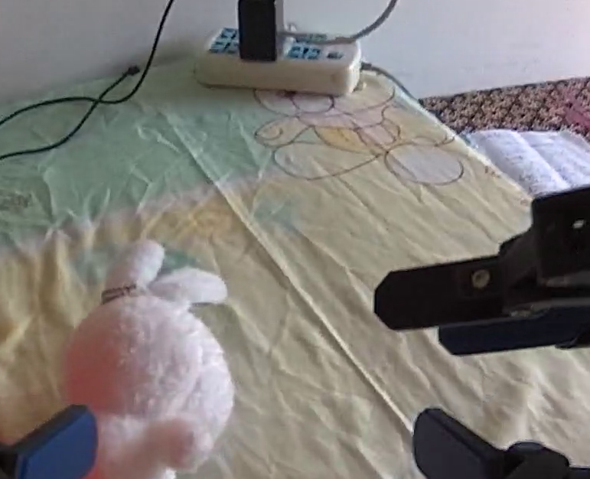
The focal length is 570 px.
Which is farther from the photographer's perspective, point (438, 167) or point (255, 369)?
point (438, 167)

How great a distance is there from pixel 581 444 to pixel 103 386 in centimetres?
24.6

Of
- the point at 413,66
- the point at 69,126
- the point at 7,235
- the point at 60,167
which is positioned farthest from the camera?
the point at 413,66

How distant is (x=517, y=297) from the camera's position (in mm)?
136

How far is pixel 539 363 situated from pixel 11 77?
22.05 inches

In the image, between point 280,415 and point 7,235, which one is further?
point 7,235

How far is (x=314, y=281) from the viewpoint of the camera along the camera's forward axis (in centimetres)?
35.9

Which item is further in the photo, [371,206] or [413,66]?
[413,66]

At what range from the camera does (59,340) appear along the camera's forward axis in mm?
314

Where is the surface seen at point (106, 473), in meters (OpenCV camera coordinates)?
(-0.072, 0.090, 0.198)

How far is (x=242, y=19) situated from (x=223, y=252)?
255 mm

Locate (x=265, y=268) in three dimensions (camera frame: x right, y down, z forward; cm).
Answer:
(-1.9, 1.9, 36.8)

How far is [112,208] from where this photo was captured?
411mm

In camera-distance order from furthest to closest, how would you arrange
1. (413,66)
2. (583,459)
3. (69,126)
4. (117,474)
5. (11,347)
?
(413,66)
(69,126)
(11,347)
(583,459)
(117,474)

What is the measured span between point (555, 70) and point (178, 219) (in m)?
0.833

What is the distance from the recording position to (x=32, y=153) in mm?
472

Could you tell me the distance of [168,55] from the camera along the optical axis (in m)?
0.616

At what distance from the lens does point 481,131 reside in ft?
2.403

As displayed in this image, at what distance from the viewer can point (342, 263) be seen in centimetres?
37.3

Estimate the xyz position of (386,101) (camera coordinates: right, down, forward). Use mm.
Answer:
(92, -138, 552)

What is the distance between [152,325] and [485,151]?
569mm

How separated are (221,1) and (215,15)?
1.8 cm

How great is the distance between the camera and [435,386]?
299 mm
